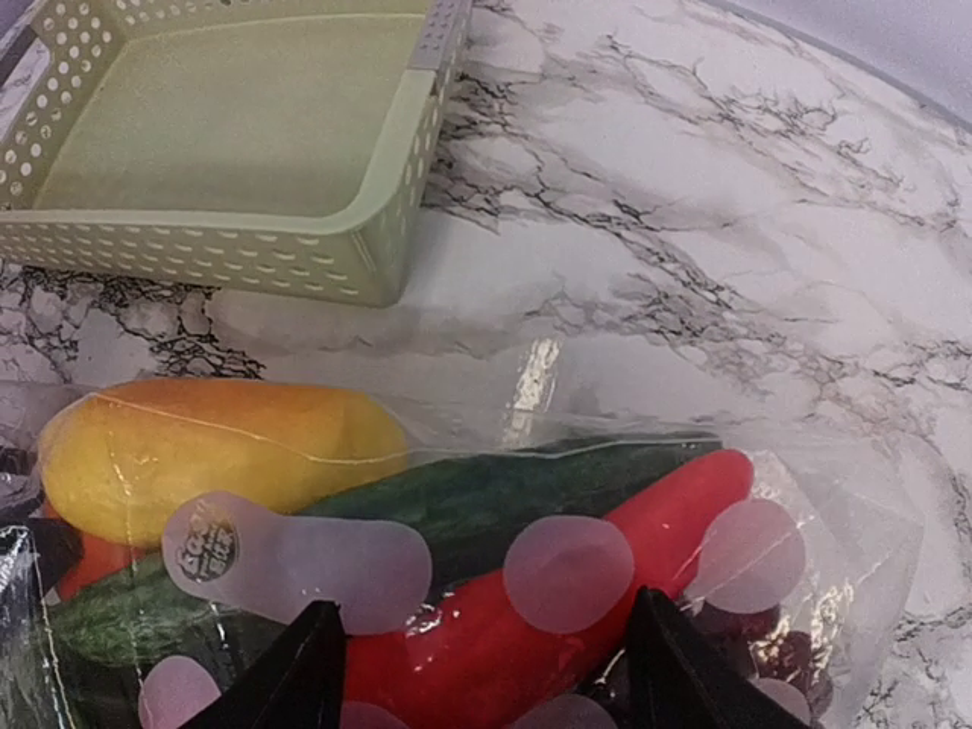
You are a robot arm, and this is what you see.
Nudge the long red plastic pepper at (483, 667) a little rightward in the picture: are the yellow fruit at (123, 482) and the long red plastic pepper at (483, 667) then closer together or further apart? further apart
Suppose the long red plastic pepper at (483, 667) stays put and the yellow fruit at (123, 482) is blown toward it. Would the yellow fruit at (123, 482) drift to the right in the photo? yes
